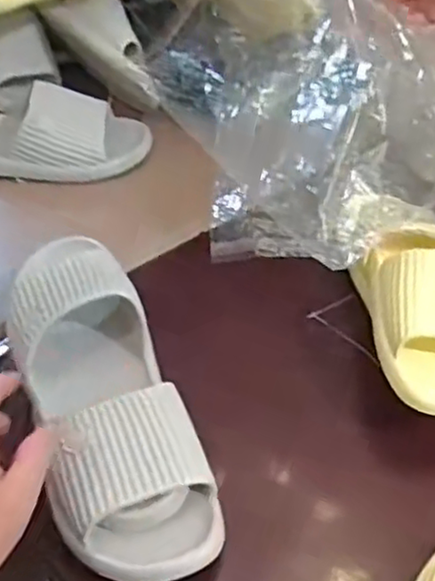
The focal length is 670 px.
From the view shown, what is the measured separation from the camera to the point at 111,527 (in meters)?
0.43

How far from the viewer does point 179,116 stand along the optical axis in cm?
71.5

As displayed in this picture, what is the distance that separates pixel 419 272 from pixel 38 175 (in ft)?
1.37

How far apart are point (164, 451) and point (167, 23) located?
0.54 meters

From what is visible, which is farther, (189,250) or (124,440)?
(189,250)

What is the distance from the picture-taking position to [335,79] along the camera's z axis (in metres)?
0.68

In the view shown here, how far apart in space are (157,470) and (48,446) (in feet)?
0.25

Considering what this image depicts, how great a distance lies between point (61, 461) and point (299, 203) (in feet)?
1.03

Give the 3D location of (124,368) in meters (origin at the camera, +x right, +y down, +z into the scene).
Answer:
(-0.075, 0.063, 0.536)

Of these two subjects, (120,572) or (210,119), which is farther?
(210,119)

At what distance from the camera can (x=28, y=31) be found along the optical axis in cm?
81.8

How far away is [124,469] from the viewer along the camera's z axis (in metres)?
0.45

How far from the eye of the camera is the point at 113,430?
45.9 centimetres

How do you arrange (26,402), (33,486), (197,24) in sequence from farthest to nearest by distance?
(197,24), (26,402), (33,486)

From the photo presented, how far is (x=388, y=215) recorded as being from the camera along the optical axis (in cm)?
61.8

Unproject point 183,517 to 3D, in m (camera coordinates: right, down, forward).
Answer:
(-0.023, 0.155, 0.449)

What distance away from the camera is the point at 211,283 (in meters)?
0.69

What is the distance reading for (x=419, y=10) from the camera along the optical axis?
0.78 m

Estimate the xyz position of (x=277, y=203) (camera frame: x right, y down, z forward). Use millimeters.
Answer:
(54, -78, 620)

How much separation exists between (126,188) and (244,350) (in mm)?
223

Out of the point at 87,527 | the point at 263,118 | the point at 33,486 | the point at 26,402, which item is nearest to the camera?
the point at 33,486

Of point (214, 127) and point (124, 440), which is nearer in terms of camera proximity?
point (124, 440)

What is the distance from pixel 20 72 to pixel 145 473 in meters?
0.56
